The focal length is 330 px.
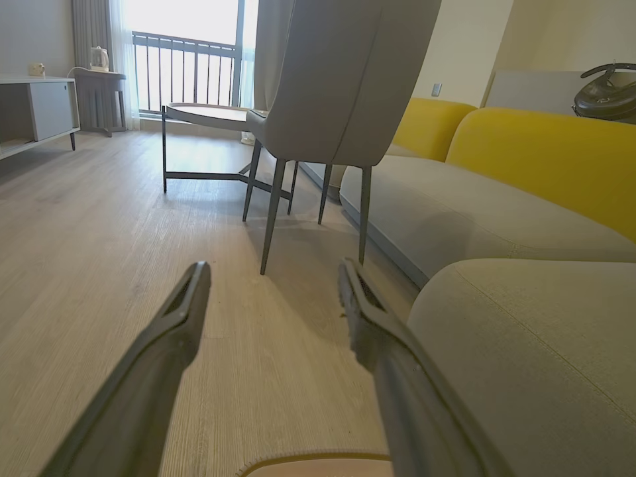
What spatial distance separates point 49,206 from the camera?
1328 millimetres

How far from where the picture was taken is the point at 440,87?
8.544 feet

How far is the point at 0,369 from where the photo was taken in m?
0.61

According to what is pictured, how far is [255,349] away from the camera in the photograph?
0.81 m

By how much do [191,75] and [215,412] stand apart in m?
3.68

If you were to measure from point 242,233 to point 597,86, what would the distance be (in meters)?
1.79

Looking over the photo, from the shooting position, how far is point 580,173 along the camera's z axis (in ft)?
4.33

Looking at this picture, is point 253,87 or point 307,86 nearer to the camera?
point 307,86

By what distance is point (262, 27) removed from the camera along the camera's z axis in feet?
9.79

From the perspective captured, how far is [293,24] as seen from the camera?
0.80m

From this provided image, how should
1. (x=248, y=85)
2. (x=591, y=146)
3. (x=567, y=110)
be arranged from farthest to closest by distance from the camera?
(x=248, y=85) > (x=567, y=110) > (x=591, y=146)

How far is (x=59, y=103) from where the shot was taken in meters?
1.85

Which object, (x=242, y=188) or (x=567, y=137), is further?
(x=242, y=188)

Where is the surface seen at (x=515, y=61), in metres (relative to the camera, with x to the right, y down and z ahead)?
(1.279, -1.157, 2.171)

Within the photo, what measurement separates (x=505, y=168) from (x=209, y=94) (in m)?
3.12

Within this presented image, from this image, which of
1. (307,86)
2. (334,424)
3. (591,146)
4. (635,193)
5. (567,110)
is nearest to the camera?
(334,424)

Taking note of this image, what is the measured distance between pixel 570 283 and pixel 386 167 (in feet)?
3.13

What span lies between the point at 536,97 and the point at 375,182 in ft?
3.86

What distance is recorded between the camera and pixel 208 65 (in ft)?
11.09

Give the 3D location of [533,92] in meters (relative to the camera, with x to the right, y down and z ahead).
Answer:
(1.210, -0.826, 1.896)

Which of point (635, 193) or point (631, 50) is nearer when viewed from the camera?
point (635, 193)

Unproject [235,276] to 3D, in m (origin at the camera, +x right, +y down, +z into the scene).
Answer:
(-0.283, 0.129, 1.087)

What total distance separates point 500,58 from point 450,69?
0.42 meters
